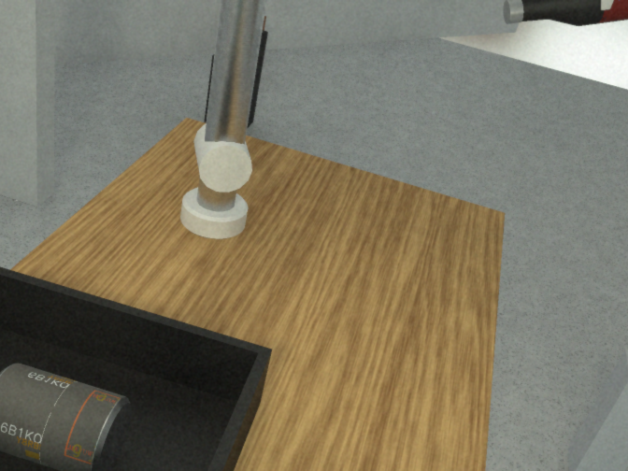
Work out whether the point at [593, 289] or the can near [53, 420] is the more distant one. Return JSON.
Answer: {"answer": "point at [593, 289]"}
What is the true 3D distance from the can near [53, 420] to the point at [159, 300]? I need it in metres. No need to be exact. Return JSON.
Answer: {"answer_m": 0.27}
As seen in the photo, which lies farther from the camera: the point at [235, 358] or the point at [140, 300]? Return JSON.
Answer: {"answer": "point at [140, 300]"}
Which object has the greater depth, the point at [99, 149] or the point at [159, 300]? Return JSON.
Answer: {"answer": "point at [99, 149]"}
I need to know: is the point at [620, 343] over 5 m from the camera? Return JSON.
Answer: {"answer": false}
